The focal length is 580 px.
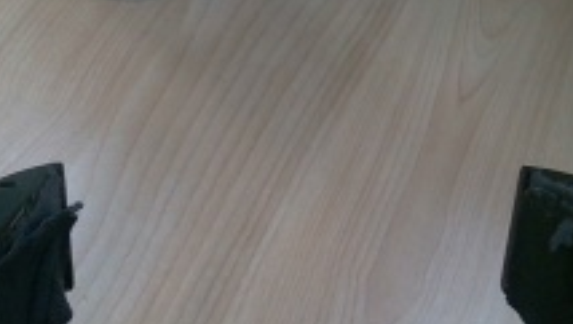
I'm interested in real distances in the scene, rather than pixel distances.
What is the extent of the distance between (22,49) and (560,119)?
0.25 meters

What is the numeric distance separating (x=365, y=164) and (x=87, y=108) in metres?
0.12

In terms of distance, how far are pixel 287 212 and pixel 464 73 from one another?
4.85 inches

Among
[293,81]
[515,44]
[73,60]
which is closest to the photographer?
[73,60]

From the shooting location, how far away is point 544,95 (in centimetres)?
30.6

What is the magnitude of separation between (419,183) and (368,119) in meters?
0.04

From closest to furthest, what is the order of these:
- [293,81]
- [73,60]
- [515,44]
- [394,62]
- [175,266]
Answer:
[175,266] → [73,60] → [293,81] → [394,62] → [515,44]

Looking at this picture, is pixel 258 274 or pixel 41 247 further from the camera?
pixel 258 274

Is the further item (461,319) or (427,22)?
(427,22)

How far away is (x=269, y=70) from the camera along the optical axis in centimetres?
25.8

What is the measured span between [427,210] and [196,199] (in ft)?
0.33

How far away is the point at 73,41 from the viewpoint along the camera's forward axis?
0.23 m

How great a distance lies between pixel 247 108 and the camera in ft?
0.81

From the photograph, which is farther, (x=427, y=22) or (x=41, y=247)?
(x=427, y=22)

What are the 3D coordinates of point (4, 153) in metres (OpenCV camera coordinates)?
(-0.104, -0.003, 0.205)

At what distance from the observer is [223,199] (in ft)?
0.74

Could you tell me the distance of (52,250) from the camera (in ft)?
0.28

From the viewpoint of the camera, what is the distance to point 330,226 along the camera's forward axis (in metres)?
0.23

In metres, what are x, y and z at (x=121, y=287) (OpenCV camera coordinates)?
(-0.058, 0.044, 0.199)

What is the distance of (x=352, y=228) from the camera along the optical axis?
23.8cm

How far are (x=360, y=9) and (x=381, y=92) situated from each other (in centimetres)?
4.6

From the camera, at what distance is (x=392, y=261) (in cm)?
23.7

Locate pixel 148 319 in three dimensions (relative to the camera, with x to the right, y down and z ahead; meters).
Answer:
(-0.048, 0.055, 0.197)
